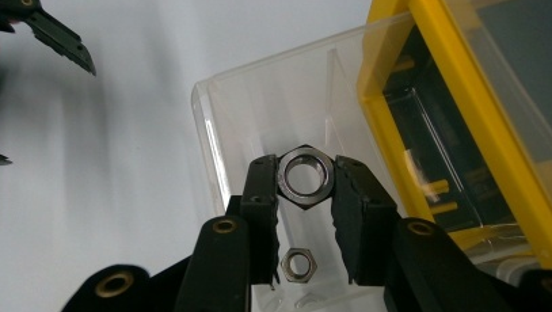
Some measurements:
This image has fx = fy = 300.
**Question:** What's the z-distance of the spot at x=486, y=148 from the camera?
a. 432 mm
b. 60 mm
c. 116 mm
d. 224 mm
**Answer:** c.

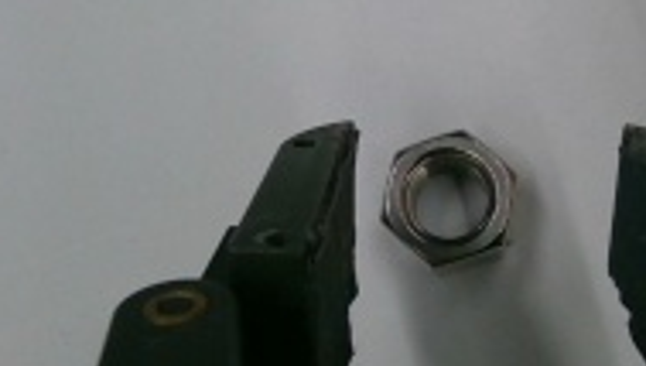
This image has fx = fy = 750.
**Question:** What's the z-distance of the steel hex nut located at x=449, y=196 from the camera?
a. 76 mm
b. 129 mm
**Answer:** b.

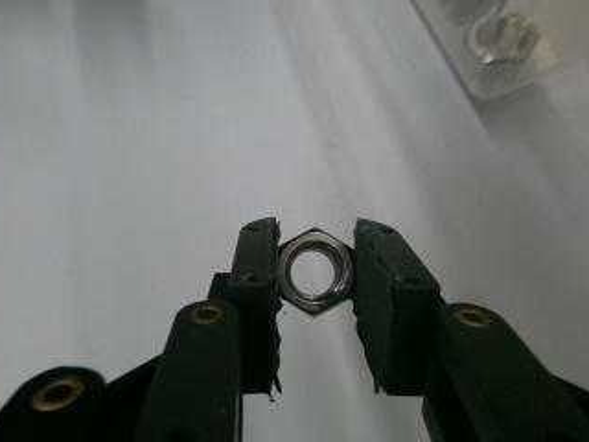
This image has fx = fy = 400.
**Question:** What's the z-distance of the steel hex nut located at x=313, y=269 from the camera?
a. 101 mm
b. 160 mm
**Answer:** b.

